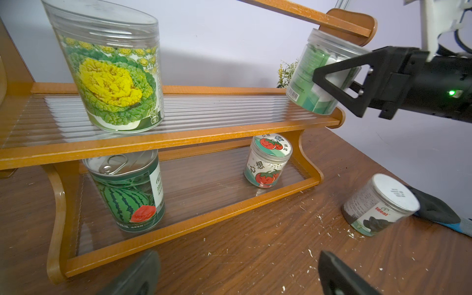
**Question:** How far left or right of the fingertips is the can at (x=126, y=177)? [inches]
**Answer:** 4.7 inches to the left

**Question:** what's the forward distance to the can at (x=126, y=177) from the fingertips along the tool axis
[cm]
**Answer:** approximately 9.1 centimeters

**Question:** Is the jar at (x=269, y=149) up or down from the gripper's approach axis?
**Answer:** down

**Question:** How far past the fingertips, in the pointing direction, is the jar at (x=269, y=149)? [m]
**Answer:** approximately 0.228 meters

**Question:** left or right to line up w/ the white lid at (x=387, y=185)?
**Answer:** right

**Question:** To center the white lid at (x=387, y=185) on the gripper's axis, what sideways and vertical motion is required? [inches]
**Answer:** 11.5 inches to the right; 3.8 inches down

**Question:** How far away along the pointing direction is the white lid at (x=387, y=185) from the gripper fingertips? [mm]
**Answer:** approximately 202 millimeters

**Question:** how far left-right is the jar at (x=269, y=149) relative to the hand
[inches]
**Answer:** 2.5 inches to the right

